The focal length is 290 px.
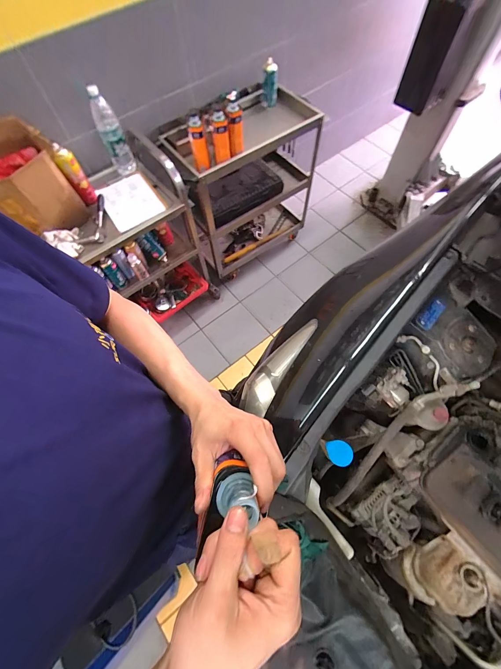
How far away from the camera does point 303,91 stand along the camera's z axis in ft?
6.413

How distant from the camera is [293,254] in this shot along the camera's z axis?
2.152 meters

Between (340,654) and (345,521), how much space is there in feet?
1.229

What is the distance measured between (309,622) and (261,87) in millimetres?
1987

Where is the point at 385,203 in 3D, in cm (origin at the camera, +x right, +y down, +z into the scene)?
(98.9, -96.0, 212.5)

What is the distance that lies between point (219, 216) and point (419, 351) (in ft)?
3.884

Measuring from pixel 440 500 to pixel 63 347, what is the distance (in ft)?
2.730

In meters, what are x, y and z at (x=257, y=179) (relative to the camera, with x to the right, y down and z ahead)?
(0.040, -0.845, 1.584)

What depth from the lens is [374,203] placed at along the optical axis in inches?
85.63

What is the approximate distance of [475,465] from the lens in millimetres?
663

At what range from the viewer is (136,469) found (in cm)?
28.6

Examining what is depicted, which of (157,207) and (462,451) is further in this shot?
(157,207)

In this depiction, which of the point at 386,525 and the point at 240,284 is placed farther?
the point at 240,284

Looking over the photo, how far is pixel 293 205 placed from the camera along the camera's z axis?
87.62 inches

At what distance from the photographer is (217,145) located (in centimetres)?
122.1

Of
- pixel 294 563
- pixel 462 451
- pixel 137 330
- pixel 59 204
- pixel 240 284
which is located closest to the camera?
pixel 294 563

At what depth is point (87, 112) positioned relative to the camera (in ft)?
3.723

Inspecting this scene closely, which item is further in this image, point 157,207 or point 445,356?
point 157,207

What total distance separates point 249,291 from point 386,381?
1.292 m

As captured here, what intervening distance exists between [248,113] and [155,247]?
885 millimetres

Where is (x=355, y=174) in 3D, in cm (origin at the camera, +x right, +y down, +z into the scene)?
(88.4, -134.8, 244.2)

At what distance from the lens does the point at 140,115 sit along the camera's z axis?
1.380 metres

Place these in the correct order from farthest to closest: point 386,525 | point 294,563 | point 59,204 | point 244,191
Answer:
point 244,191 > point 59,204 > point 386,525 > point 294,563
